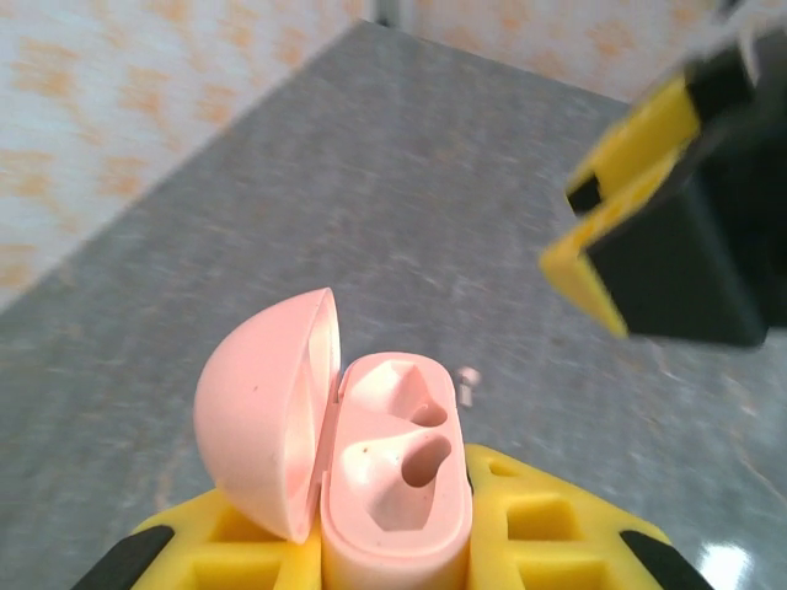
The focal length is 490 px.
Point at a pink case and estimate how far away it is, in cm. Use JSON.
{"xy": [396, 479], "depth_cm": 7.1}
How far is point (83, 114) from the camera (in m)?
0.462
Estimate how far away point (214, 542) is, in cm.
6.2
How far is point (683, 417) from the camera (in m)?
0.388
